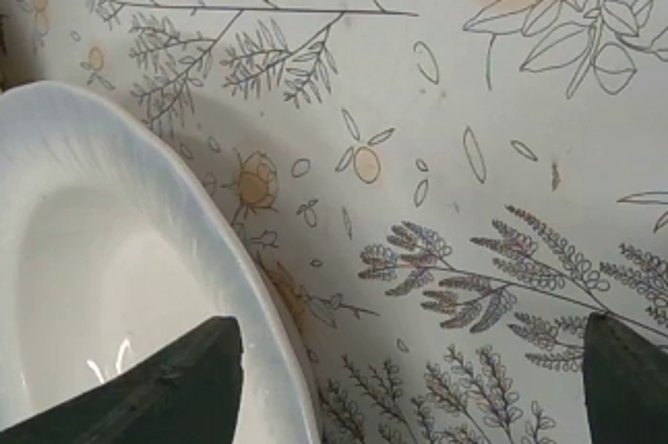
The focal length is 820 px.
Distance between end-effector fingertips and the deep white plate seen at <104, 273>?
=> 17.5 centimeters
